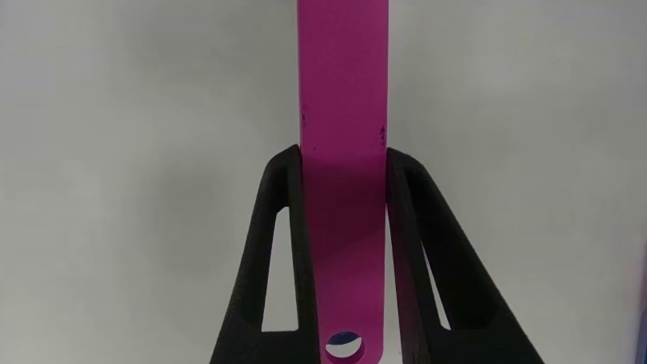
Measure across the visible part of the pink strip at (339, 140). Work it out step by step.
Actual span ≈ 1.9 cm
Edges: (300, 140), (386, 141)
Span in pixels = √((386 − 300)² + (141 − 140)²) = 86 px
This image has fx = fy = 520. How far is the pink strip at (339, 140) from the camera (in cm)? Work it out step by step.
Depth = focal length × actual span / span in pixels = 520 × 1.9 / 86 = 11.5 cm
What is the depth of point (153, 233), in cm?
17.7
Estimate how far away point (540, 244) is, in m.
0.180
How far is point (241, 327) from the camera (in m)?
0.080
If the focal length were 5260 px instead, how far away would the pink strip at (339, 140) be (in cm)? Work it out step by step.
Depth = focal length × actual span / span in pixels = 5260 × 1.9 / 86 = 116.2 cm
